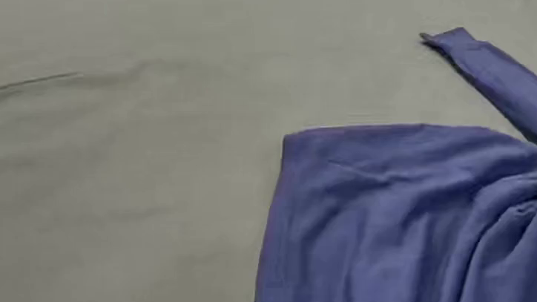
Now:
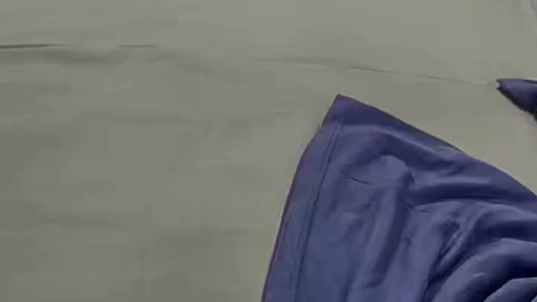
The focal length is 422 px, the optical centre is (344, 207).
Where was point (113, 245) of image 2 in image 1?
[146, 236]
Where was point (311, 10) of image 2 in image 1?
[296, 6]
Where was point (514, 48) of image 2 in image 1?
[495, 7]
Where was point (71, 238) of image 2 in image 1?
[109, 236]
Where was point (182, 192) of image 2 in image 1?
[199, 184]
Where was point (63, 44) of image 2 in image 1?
[74, 74]
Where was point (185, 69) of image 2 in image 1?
[187, 79]
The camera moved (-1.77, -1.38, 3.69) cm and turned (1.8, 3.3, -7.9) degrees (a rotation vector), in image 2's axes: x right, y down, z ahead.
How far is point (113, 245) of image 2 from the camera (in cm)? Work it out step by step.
Same point in image 1: (146, 236)
Lens distortion: too large to triangulate
Depth by eye ≈ 21.9 cm
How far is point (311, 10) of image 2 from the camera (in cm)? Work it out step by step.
Same point in image 1: (296, 6)
Lens distortion: too large to triangulate
Depth by eye ≈ 50.9 cm
